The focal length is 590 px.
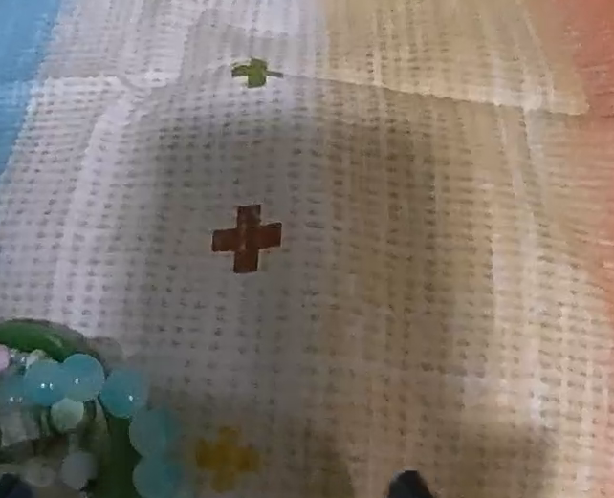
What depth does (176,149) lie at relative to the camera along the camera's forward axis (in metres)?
0.176

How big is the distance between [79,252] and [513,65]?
6.26 inches

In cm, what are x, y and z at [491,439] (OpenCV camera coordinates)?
(4.8, 4.6, 13.8)

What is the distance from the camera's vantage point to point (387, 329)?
150mm

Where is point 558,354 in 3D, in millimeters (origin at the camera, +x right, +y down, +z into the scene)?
(69, 26, 149)

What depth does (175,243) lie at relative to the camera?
0.529 ft

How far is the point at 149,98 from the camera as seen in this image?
18.6cm

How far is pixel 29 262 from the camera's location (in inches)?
6.27

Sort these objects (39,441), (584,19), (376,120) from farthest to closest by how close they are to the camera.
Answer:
1. (584,19)
2. (376,120)
3. (39,441)

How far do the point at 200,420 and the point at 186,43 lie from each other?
0.427ft

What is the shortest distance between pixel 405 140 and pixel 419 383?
0.075 meters

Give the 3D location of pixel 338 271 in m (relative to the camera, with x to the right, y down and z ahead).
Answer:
(0.008, 0.006, 0.157)

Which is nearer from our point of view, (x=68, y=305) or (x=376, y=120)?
(x=68, y=305)

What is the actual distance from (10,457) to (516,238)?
15.1 cm

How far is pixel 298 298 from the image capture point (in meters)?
0.153

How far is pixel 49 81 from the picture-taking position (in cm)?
19.2

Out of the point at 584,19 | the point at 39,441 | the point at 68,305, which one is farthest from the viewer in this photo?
the point at 584,19

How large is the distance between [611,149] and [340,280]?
10.9cm

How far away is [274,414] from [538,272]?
8.4cm

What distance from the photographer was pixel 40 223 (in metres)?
0.165

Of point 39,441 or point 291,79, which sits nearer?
point 39,441

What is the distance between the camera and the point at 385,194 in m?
0.168

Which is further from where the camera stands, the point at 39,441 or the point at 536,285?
the point at 536,285
